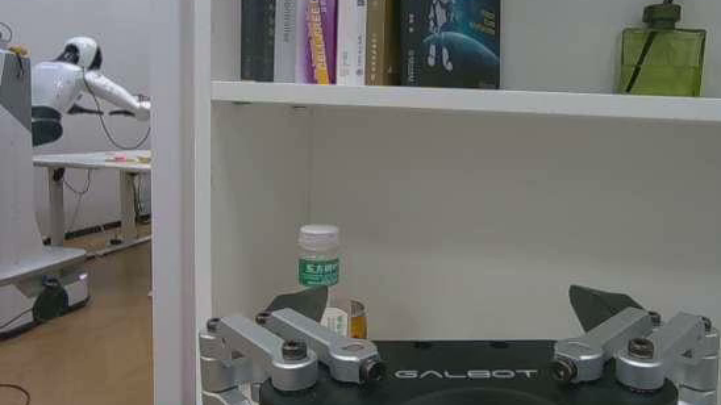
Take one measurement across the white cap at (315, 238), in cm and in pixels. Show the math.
Actual span: about 3.9 cm
Edge pixels: (299, 238), (338, 238)
Apparent span = 338 - 299 = 39 px
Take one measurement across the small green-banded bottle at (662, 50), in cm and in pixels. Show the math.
Actual span: about 8.7 cm
Edge pixels: (623, 46), (702, 54)
Apparent span = sqrt((702 - 623)^2 + (54 - 46)^2) = 79 px
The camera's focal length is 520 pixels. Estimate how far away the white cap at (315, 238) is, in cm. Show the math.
Depth = focal length * actual span / apparent span = 520 * 3.9 / 39 = 52.0 cm
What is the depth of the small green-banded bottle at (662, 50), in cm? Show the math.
Depth = focal length * actual span / apparent span = 520 * 8.7 / 79 = 57.3 cm
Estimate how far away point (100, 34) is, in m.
4.182
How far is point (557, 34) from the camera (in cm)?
64.4
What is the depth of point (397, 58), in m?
0.516
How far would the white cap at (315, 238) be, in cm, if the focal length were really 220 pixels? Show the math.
Depth = focal length * actual span / apparent span = 220 * 3.9 / 39 = 22.0 cm
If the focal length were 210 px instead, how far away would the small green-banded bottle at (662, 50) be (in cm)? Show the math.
Depth = focal length * actual span / apparent span = 210 * 8.7 / 79 = 23.1 cm
